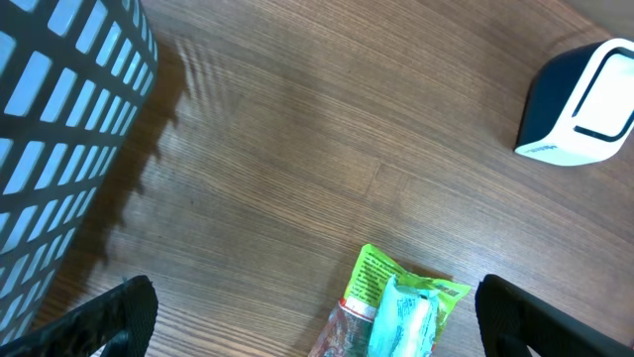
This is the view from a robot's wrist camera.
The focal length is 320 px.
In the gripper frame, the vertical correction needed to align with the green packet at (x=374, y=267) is 15.7 cm down.
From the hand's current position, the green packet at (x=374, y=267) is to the right.
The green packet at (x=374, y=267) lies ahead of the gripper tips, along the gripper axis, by 19.0 cm.
